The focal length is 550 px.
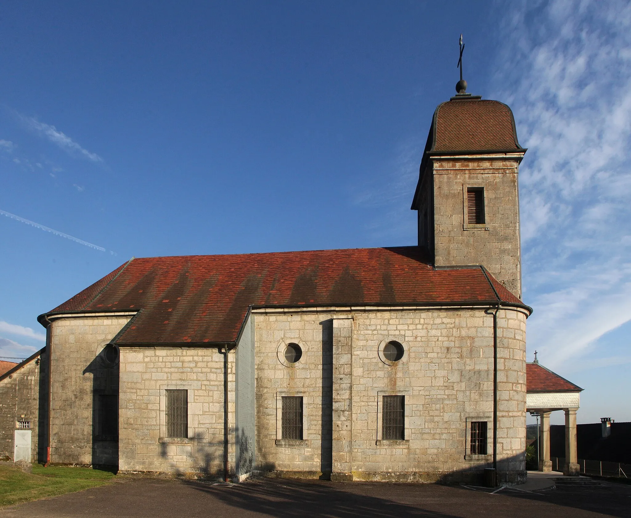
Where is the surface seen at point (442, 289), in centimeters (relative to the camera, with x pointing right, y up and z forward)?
(464, -111, 1988)

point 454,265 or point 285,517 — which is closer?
point 285,517

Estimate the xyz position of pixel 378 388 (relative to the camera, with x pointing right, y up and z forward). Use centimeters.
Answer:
(219, -449, 1898)

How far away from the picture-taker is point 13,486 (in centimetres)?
1475

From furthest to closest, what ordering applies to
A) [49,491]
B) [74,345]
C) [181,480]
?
[74,345]
[181,480]
[49,491]

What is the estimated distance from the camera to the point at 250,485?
1723cm

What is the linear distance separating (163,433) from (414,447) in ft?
27.8

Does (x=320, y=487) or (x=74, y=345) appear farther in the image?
(x=74, y=345)

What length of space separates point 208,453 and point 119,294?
25.6ft

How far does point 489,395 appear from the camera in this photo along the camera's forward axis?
60.6 ft

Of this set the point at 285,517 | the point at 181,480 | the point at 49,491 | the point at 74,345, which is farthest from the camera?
the point at 74,345

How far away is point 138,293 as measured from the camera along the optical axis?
21.9 meters

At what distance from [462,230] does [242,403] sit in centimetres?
1074

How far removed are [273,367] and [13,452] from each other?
10.8 metres

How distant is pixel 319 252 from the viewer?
76.5 feet

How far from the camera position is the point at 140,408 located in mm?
18562

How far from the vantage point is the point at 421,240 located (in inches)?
1035

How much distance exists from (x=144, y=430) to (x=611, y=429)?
32.0 meters

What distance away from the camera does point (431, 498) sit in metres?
15.2

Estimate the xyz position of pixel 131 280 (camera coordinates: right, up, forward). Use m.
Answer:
(-7.77, -0.89, 23.00)

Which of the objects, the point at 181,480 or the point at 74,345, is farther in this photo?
the point at 74,345

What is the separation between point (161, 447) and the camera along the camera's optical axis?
18141mm

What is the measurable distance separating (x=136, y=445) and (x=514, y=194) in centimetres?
1672
